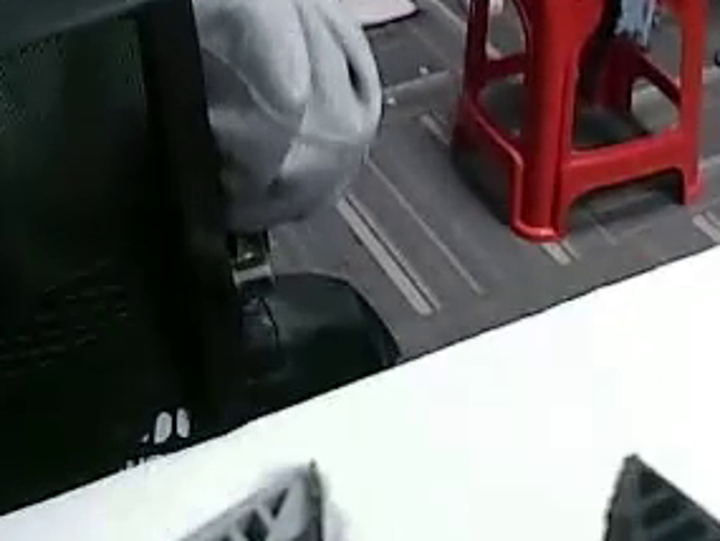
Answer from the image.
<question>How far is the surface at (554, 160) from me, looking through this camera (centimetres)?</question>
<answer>165.0 cm</answer>
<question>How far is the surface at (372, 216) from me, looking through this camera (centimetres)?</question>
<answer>182.0 cm</answer>
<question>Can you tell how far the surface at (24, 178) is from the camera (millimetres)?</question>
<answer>660 mm</answer>
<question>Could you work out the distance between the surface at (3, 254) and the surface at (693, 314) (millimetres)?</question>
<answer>405 mm</answer>
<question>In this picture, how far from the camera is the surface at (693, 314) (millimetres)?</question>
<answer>565 mm</answer>
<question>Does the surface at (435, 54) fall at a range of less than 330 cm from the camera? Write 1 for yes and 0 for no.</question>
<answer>1</answer>
